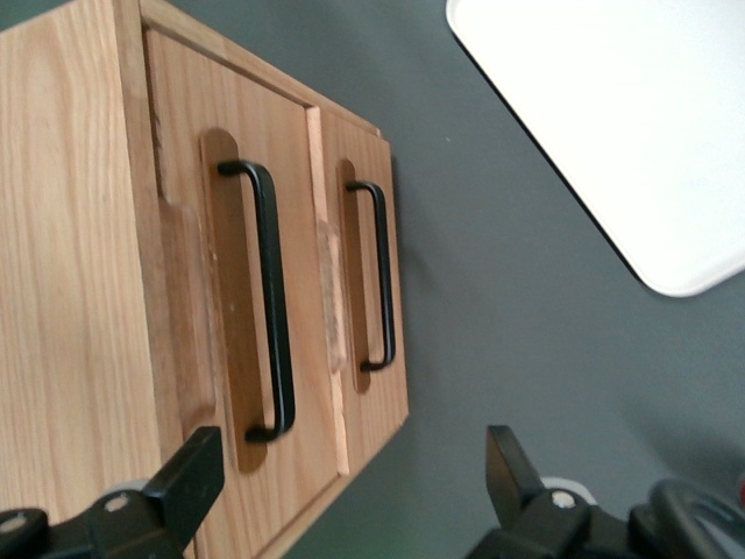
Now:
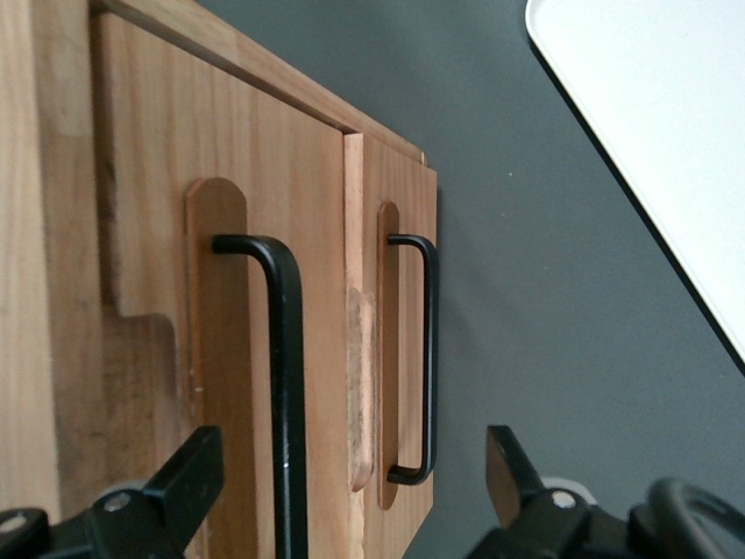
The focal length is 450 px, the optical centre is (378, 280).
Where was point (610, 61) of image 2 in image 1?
[514, 43]
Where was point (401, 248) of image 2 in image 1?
[358, 195]
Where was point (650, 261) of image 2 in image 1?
[558, 196]
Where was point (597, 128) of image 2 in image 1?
[509, 96]
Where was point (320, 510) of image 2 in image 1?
[306, 378]
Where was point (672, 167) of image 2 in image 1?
[566, 120]
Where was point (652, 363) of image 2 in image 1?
[567, 277]
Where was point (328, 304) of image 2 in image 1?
[302, 229]
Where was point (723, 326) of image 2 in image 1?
[615, 240]
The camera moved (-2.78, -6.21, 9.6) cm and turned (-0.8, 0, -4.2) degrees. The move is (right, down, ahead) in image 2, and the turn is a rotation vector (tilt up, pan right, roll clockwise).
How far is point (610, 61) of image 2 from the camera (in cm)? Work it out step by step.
Same point in image 1: (514, 43)
Lens distortion: small
With the camera's turn undone = (514, 43) rotated by (0.8, 0, 4.2) degrees = (532, 46)
Shift in x = 532 - 610 = -78 px
Pixels from centre = 532 - 378 = 154 px
Depth = (focal length × move right - pixels from centre × move ahead) / shift = (450 × (-2.78) - 154 × 9.6) / (-78) = (-1251 - 1478.4) / (-78) = -2729.4 / (-78) = 35.0 cm
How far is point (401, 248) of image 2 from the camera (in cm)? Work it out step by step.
Same point in image 1: (358, 195)
Lens distortion: small
With the camera's turn undone = (358, 195) rotated by (0.8, 0, 4.2) degrees = (364, 187)
Shift in y = 187 - 248 = -61 px
Pixels from centre = 187 - 280 = -93 px
Depth = (focal length × move down - pixels from centre × move ahead) / shift = (450 × (-6.21) - (-93) × 9.6) / (-61) = (-2794.5 - (-892.8)) / (-61) = -1901.7 / (-61) = 31.2 cm
